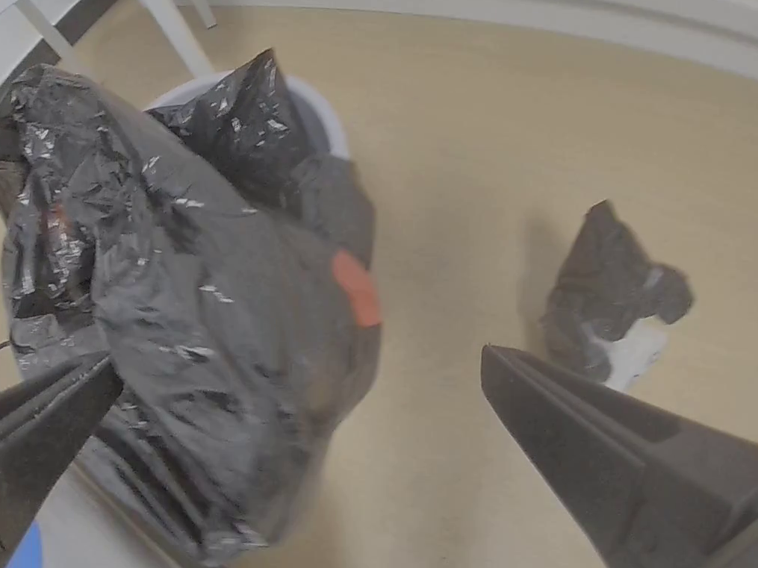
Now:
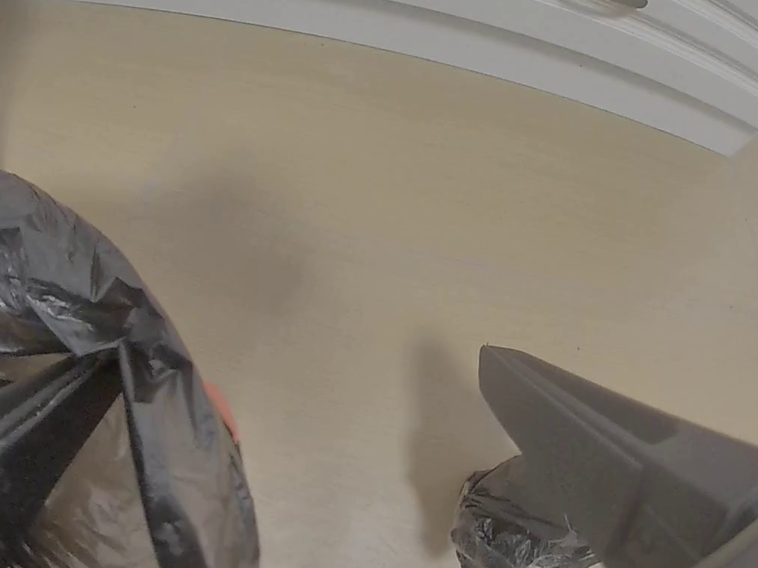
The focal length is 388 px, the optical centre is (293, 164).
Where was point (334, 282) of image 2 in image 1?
[472, 177]
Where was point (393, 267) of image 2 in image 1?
[515, 170]
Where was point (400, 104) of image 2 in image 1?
[527, 65]
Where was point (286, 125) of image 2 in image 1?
[443, 81]
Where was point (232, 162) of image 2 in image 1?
[405, 105]
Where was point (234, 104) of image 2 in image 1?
[406, 69]
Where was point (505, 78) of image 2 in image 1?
[616, 42]
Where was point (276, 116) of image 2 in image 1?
[436, 76]
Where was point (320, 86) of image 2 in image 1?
[467, 55]
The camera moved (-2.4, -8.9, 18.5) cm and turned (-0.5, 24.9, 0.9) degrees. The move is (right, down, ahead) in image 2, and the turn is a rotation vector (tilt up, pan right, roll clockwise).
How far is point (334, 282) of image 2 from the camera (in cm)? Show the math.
In image 1: (472, 177)
Lens distortion: too large to triangulate
Estimated depth ≈ 31.7 cm
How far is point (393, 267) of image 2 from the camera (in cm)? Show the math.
In image 1: (515, 170)
Lens distortion: too large to triangulate
Estimated depth ≈ 32.5 cm
